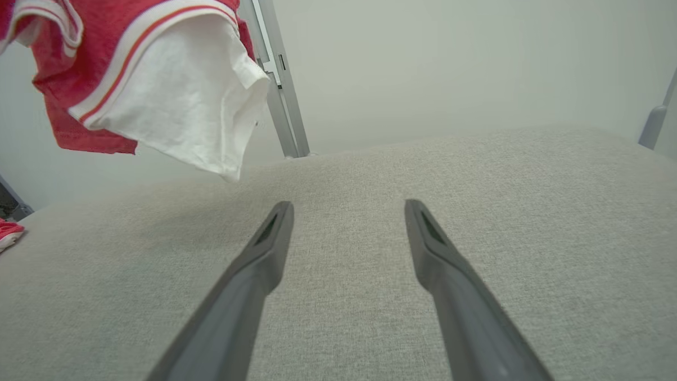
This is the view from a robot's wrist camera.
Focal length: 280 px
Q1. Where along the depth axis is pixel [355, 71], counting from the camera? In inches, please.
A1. about 26.1 inches

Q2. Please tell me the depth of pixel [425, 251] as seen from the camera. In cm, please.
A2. about 8.4 centimetres

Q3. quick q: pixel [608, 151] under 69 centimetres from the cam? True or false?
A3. true

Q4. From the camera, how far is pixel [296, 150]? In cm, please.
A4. about 78.2 centimetres

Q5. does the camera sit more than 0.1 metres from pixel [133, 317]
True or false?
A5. true

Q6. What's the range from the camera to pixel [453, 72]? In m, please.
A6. about 0.656 metres

